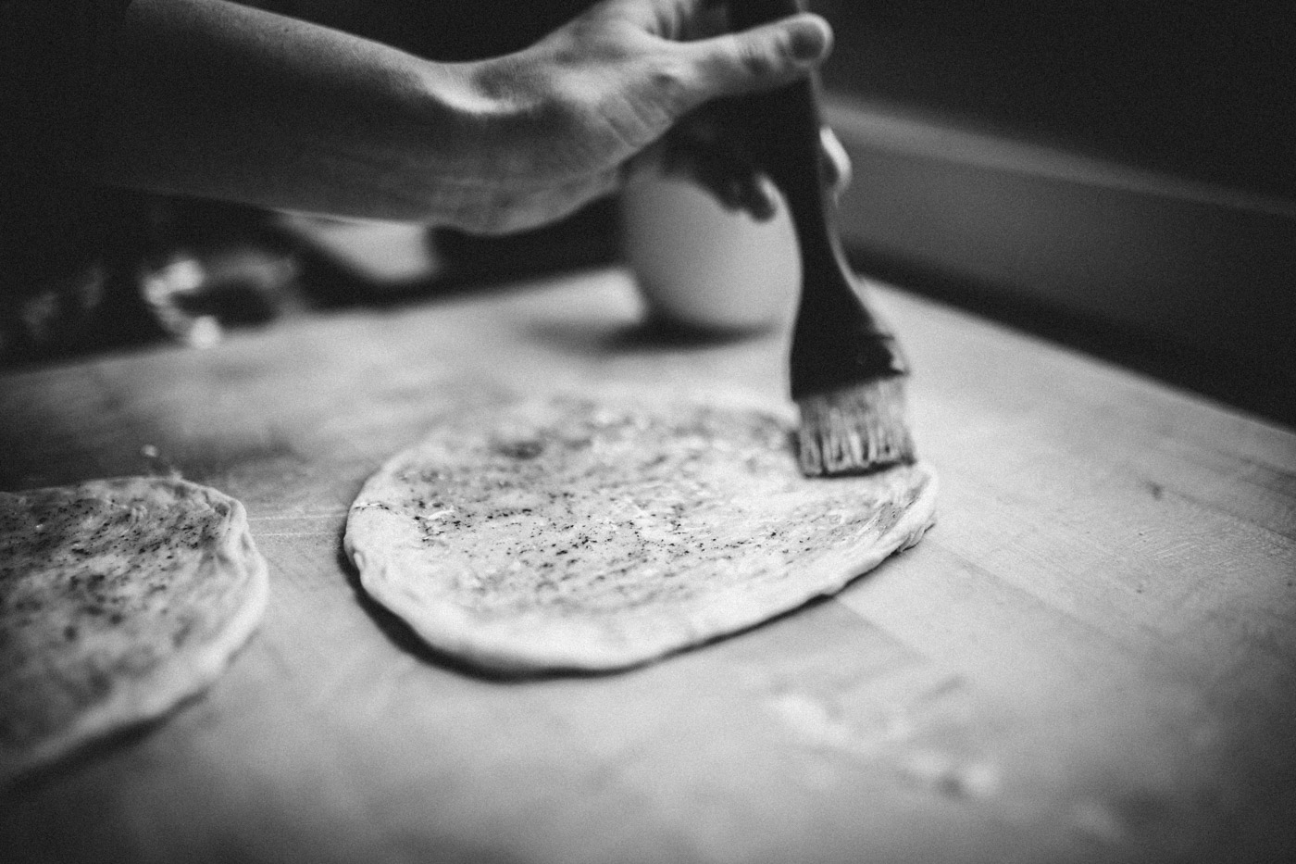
Depth comparison between the brush bristle at <854, 430> and the spot at <800, 726>: which is farther?
Answer: the brush bristle at <854, 430>
i need the depth for the flatbread dough round at <615, 532>
Answer: about 426 millimetres
If I'm looking through this camera, how far away is the spot at <752, 662>?
Answer: about 370 millimetres
Give the depth of the spot at <1254, 128> relative to the camera.
Answer: about 507 millimetres
For this image, determine the depth of the spot at <510, 423>.
Answer: about 499 millimetres
What is the Euclidean distance between the brush bristle at <854, 430> and the flatbread dough round at <615, 532>?
Answer: about 95 millimetres
The spot at <510, 423> and the spot at <1254, 128>: distance?
Answer: about 314 millimetres
Can you measure the spot at <752, 662> to the spot at <800, 726>?
Answer: about 27 millimetres
